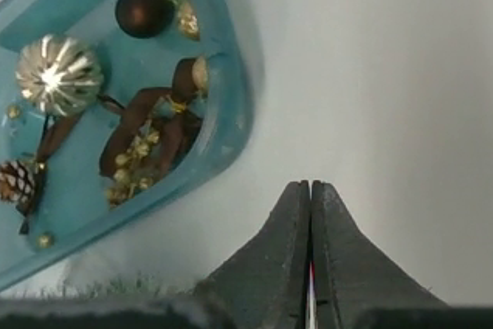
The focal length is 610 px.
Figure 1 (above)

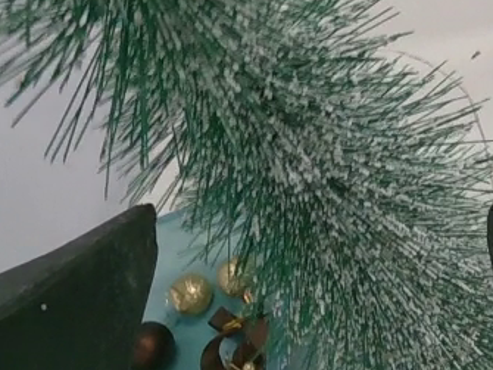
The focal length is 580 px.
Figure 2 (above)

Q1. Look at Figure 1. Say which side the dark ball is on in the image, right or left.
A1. left

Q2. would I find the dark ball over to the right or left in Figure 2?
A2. left

